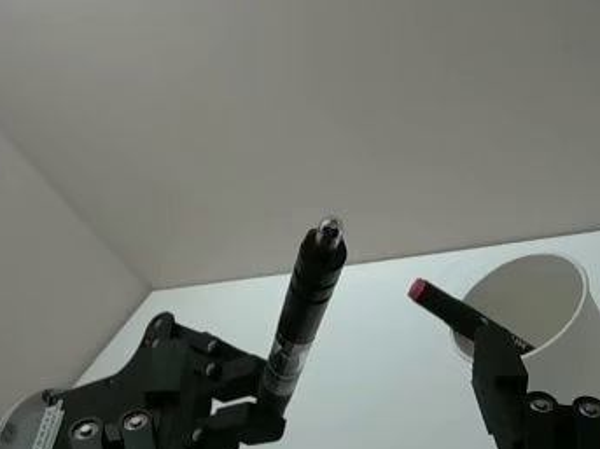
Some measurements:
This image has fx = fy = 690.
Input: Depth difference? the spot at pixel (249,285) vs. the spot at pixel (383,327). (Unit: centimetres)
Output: 24.7 cm.
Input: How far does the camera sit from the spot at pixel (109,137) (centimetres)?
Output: 88.6 cm.
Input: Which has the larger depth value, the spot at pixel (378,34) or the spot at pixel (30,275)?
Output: The spot at pixel (30,275).
